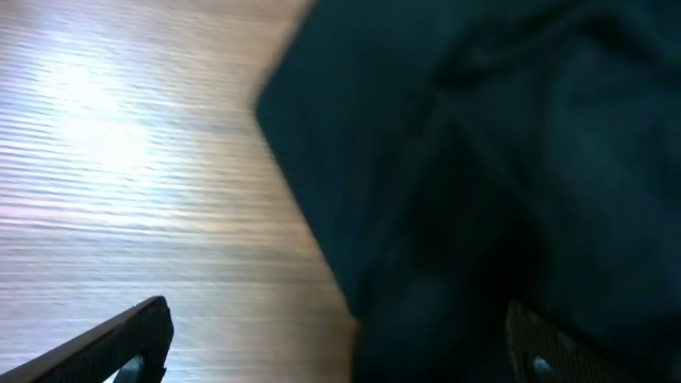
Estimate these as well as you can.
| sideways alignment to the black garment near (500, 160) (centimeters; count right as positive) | 8.0 |
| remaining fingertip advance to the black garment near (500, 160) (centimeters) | 9.1 |
